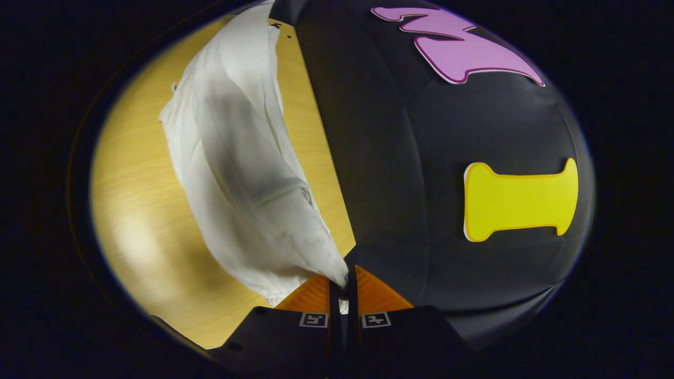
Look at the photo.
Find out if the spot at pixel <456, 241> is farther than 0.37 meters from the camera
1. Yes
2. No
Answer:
2.
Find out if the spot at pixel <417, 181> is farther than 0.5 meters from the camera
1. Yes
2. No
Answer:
2.
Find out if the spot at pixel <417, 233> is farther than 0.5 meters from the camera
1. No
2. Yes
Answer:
1.
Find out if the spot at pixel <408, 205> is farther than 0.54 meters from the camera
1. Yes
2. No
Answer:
2.
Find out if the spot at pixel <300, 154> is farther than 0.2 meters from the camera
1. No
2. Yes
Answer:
2.
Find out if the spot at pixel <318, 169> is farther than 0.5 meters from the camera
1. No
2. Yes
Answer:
1.
